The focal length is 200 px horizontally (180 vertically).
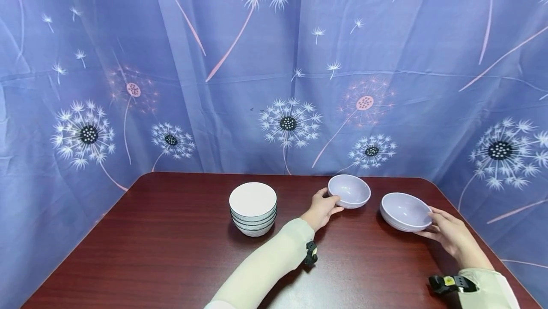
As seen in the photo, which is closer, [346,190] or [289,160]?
[346,190]

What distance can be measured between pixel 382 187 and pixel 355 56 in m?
0.467

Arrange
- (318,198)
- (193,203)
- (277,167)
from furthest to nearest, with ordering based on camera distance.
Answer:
(277,167) → (193,203) → (318,198)

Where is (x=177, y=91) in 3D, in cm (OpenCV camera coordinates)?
(-24.4, -18.4, 53.3)

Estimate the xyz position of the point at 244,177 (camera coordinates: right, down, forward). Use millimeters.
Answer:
(-95, 92, 733)

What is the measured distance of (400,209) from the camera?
540 millimetres

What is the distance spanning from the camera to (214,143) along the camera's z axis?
25.16 inches

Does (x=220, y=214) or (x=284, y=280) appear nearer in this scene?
(x=284, y=280)

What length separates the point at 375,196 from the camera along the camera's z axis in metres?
0.633

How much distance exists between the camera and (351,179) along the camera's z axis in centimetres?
58.8

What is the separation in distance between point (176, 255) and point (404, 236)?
0.557 metres

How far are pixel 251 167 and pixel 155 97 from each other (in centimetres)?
36.3

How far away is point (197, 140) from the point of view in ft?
2.077

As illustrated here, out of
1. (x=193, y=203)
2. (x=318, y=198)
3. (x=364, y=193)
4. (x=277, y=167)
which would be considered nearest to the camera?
(x=318, y=198)

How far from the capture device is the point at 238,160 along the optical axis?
68.6 cm

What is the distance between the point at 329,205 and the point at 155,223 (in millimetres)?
465

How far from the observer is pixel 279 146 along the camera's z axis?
63.5 centimetres

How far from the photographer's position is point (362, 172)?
68.6cm

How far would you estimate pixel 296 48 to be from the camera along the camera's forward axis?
45.4 cm

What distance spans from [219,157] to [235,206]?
26.7 cm

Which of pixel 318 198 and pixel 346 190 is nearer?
pixel 318 198

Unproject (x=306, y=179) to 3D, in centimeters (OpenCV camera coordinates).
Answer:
(12.5, 9.7, 72.4)

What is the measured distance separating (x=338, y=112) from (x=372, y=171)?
0.288 metres
